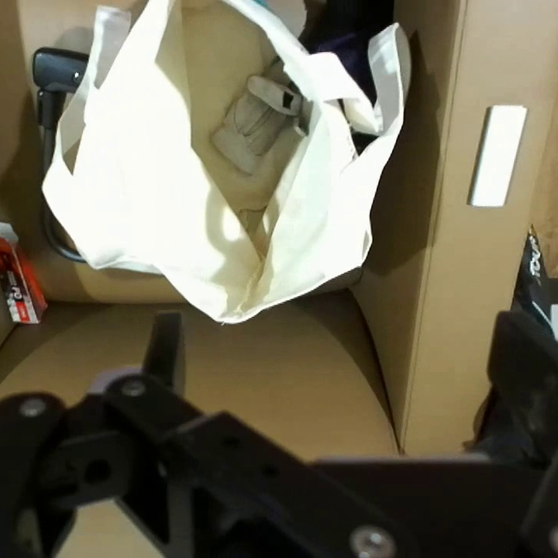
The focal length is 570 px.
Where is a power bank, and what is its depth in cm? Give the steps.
Pixel: (497, 157)
Opposite edges: (486, 207), (508, 105)
Apparent size = √((508 - 486)² + (207 - 105)²) = 104 px
Physical size ≈ 9.4 cm
Distance = focal length × physical size / apparent size = 570 × 9.4 / 104 = 51.5 cm
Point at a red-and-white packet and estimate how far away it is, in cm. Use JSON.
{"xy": [18, 280], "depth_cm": 84.7}
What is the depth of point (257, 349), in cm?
79.1
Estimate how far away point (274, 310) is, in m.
0.874
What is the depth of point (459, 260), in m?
0.573
